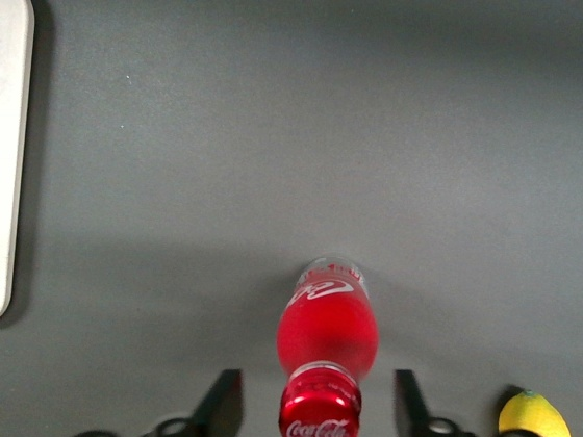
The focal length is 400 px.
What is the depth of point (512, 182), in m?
0.293
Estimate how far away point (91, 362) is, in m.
0.311
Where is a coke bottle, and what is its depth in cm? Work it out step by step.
Location: (327, 330)
Opposite edges: (279, 358), (374, 358)
Size in the image = 374 - 279 = 95 px
Real size ≈ 4.3 cm
Depth = focal length * real size / size in the image = 400 * 4.3 / 95 = 18.1 cm
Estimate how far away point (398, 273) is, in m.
0.302
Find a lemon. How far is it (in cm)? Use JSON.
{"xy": [526, 411], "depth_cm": 29.0}
